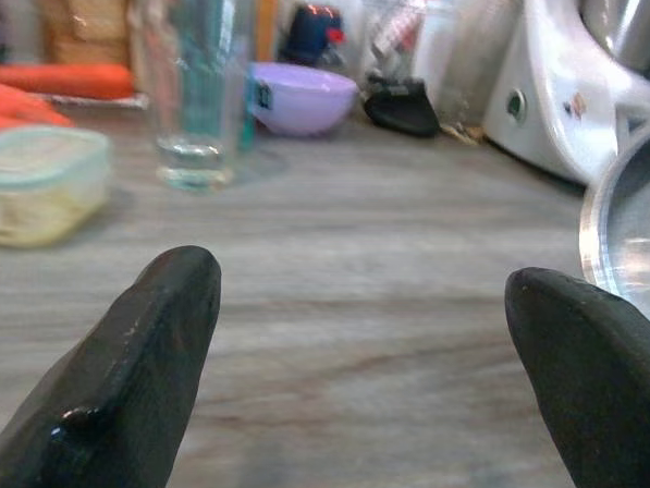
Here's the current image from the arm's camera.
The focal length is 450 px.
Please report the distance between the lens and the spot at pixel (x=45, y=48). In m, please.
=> 0.512
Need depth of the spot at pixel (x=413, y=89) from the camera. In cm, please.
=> 59.5
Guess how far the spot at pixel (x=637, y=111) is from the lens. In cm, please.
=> 45.6
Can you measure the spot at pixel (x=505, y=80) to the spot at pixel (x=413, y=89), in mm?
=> 117
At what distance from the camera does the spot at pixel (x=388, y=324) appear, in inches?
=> 9.1
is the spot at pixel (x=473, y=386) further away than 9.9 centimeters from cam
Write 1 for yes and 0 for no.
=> 1
